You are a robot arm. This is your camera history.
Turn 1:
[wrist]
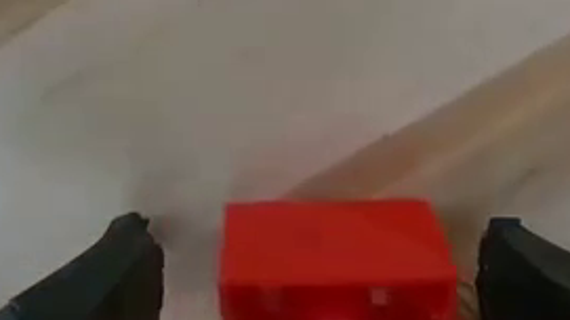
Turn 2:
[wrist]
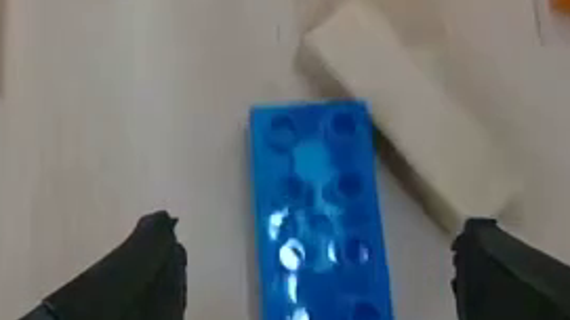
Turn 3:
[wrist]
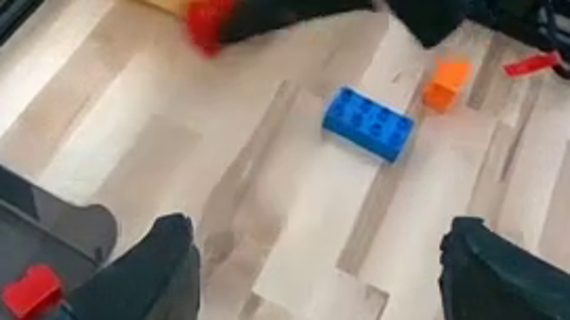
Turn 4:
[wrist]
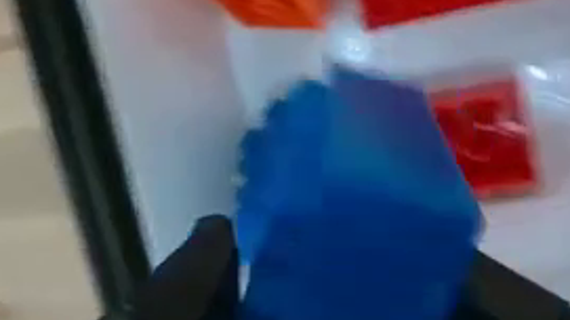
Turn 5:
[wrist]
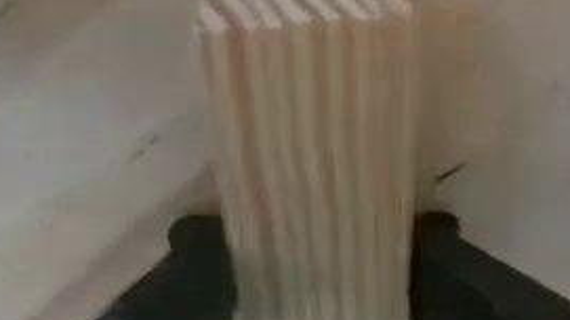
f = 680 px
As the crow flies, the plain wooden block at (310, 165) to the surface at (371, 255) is 1.7cm.
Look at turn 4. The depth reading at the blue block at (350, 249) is 7.7cm.
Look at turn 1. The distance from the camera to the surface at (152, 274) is 9.3cm.
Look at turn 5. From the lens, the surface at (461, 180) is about 10.7cm away.
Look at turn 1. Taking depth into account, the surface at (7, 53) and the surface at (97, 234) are 3.5cm apart.
